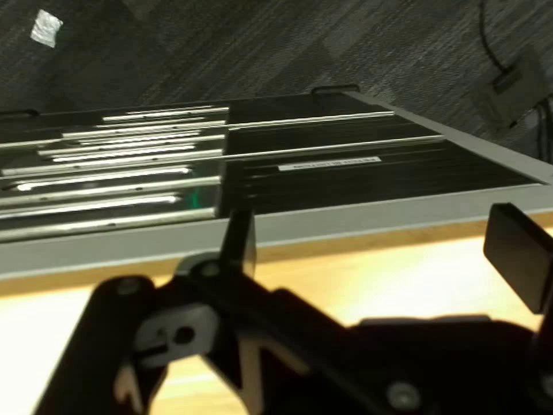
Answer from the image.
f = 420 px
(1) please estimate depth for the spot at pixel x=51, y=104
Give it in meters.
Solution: 1.081
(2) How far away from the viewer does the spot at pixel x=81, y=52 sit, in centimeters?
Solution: 104.5
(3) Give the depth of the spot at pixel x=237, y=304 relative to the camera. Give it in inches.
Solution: 3.8
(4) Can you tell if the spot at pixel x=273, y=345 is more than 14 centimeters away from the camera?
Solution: No.
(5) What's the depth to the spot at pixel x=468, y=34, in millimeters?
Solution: 1059
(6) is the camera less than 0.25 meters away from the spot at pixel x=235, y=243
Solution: Yes.
